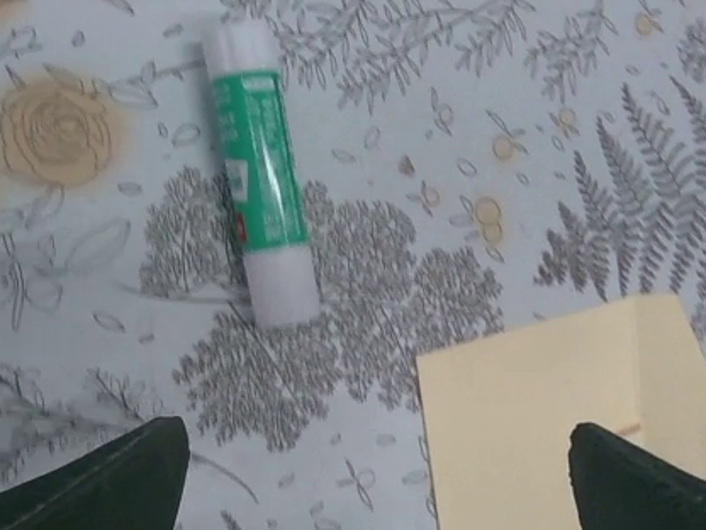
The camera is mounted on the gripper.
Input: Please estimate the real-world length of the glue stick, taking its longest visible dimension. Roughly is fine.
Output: 83 millimeters
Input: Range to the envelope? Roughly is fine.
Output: 286 millimeters
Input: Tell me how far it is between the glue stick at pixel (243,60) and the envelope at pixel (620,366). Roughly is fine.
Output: 196 millimeters
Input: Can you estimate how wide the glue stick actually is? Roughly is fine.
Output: 17 millimeters
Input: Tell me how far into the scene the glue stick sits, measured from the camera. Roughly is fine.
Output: 176 millimeters
